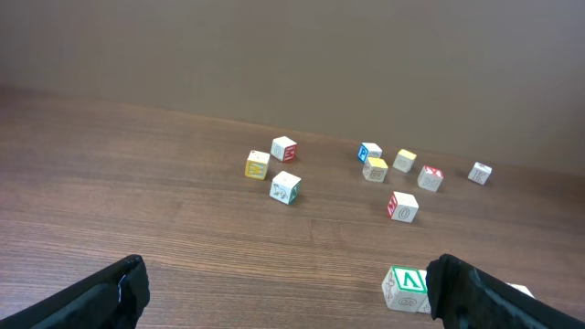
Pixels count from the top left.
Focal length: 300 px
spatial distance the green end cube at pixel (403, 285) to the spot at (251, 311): 6 in
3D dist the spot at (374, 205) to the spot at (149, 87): 19 in
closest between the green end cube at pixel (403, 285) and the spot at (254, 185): the green end cube at pixel (403, 285)
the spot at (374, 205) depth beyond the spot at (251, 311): 7 in
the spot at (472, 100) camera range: 24 in
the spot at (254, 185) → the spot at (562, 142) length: 29 in
